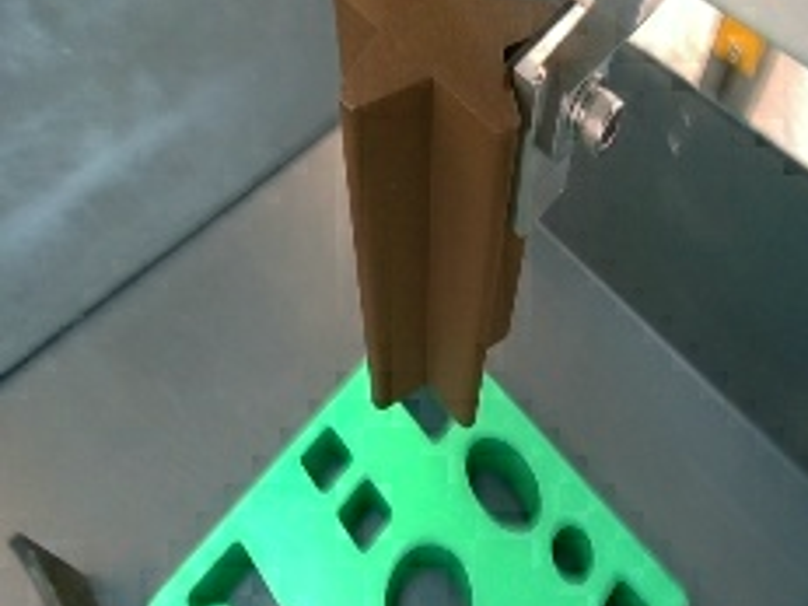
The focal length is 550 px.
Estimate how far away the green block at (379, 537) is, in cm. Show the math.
Actual size ≈ 26.5 cm
Edges: (208, 537), (634, 537)
Size in the image = 634 - 208 = 426 px
Distance = focal length · actual size / size in the image = 550 · 26.5 / 426 = 34.2 cm
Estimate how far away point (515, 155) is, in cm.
11.5
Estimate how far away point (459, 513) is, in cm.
34.4
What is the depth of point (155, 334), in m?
0.454
